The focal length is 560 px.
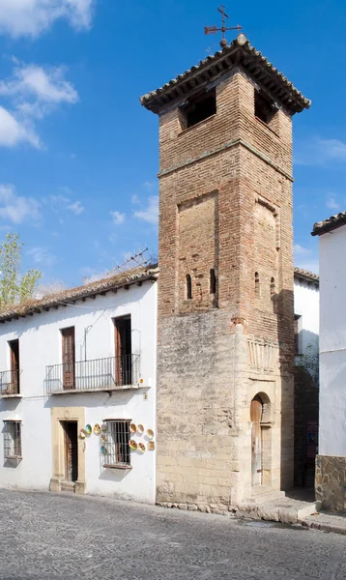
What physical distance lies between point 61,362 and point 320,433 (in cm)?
782

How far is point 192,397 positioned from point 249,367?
4.56 ft

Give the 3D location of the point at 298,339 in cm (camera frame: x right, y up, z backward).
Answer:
(337, -134, -1513)

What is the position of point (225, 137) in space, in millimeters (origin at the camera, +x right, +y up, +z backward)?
(1152, 3328, -12281)

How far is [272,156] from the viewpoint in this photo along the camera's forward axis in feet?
43.2

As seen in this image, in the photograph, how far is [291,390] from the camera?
12.9 m

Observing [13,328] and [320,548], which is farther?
[13,328]

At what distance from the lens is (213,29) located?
1285cm

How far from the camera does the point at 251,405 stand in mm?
12070

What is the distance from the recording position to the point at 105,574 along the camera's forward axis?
723cm

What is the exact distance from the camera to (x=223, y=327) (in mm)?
11641

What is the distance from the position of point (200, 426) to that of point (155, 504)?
214 cm

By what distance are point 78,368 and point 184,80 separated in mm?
7667

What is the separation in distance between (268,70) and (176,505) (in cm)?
971

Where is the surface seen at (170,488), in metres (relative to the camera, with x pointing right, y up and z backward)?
(-0.05, -4.23, -11.98)

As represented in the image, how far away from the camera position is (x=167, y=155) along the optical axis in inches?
534

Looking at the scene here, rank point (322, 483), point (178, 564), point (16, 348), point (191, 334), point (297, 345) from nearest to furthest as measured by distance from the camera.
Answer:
point (178, 564), point (322, 483), point (191, 334), point (297, 345), point (16, 348)

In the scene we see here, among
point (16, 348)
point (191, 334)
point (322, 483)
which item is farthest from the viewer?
point (16, 348)

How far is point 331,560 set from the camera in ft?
25.4

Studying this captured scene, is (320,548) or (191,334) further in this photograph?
(191,334)

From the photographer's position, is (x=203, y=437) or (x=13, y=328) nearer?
(x=203, y=437)

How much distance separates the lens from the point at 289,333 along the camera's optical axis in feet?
42.9

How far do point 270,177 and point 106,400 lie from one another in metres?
6.63
